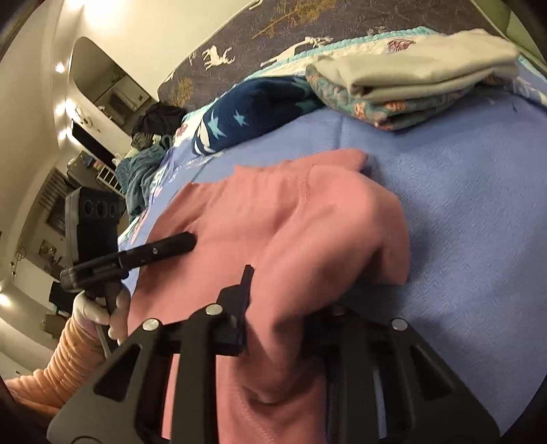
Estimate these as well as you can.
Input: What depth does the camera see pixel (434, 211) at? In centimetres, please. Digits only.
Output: 9.7
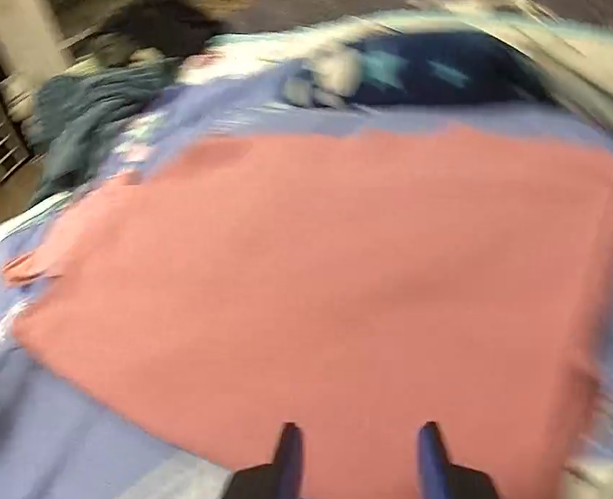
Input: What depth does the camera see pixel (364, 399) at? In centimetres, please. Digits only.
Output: 18.5
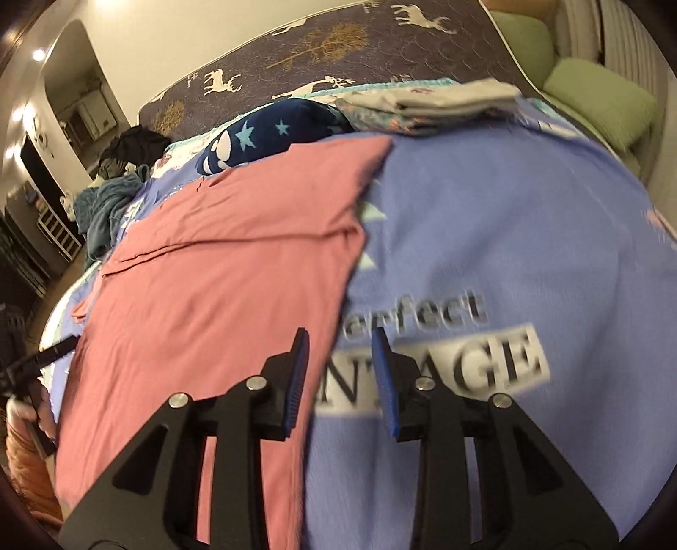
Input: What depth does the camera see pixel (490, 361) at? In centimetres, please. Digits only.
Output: 11.1
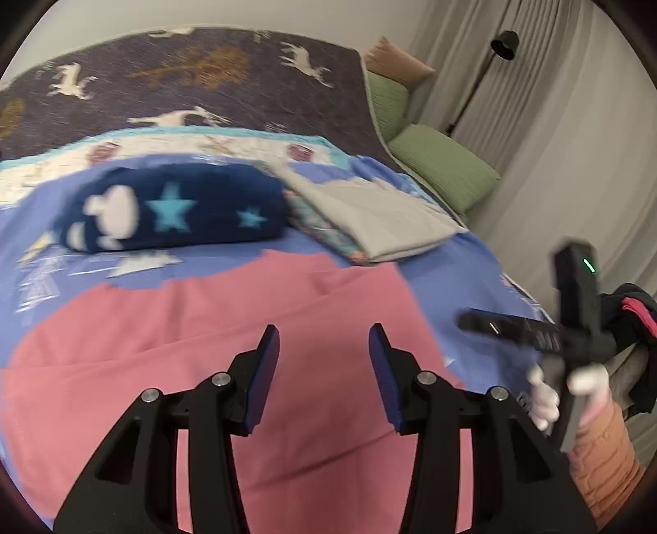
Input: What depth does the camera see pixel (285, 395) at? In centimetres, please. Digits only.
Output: 16.8
